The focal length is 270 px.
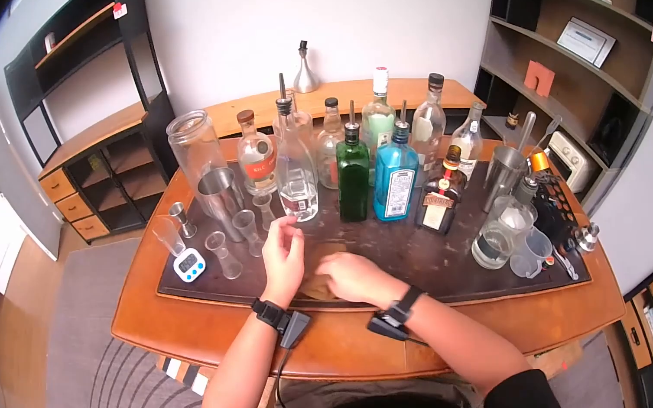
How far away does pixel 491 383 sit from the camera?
26.0 cm

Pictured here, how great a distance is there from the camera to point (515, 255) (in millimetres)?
488

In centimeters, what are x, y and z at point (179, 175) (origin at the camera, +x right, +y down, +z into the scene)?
(-47.8, -9.7, 76.8)

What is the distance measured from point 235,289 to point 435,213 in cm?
47.4

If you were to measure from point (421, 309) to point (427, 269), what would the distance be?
0.178 m

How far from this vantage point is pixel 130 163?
134.7cm

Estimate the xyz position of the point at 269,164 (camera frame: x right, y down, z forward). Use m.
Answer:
(-0.136, -0.095, 0.626)

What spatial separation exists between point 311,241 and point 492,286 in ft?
1.343

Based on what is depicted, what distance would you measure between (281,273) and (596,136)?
4.512 ft

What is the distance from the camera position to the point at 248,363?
345 millimetres

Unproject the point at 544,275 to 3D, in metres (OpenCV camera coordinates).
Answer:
(0.508, 0.160, 0.454)

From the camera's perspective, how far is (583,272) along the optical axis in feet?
1.377

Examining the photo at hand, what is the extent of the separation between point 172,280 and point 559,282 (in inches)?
36.09

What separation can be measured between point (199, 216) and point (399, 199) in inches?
20.50

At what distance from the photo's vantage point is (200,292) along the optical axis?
0.528 metres

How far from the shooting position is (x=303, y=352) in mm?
411

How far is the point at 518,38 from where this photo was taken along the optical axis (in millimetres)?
1193

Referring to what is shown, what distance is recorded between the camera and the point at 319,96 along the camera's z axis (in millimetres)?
1479
